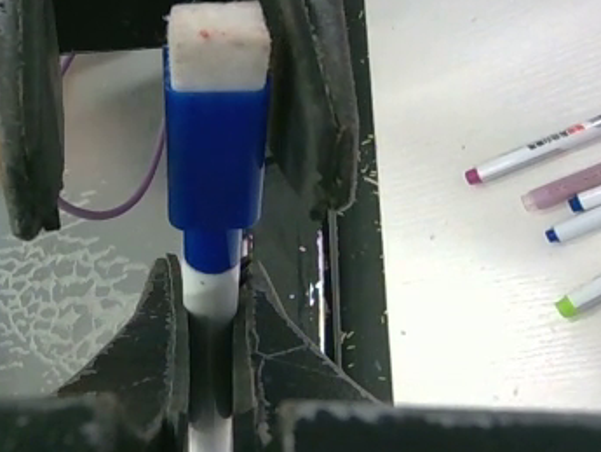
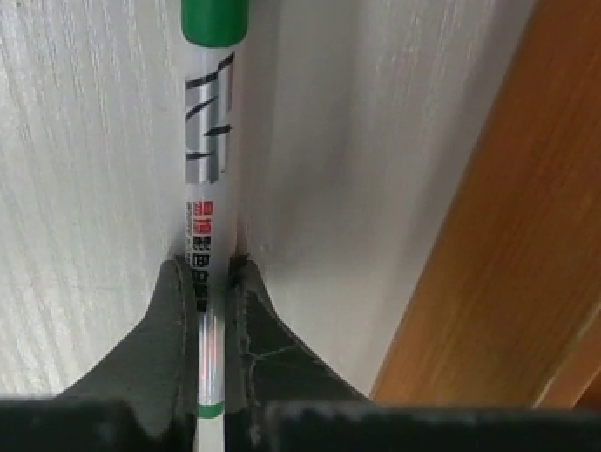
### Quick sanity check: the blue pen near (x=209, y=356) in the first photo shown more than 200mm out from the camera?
No

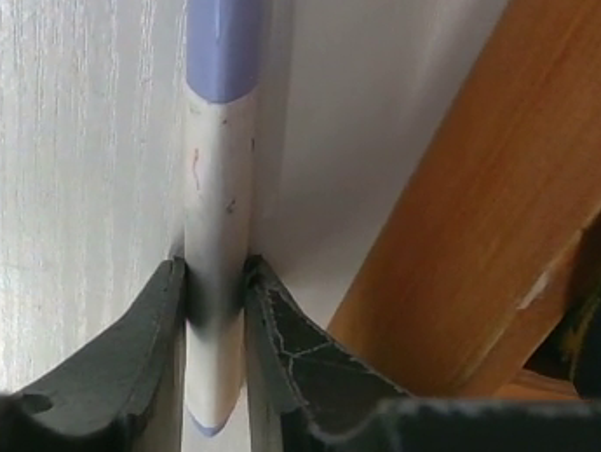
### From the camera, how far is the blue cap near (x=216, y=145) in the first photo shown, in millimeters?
84

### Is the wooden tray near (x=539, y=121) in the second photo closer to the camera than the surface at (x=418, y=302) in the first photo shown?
Yes

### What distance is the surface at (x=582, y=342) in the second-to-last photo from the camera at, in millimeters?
101

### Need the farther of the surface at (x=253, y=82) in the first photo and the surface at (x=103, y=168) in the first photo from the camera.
surface at (x=103, y=168) in the first photo

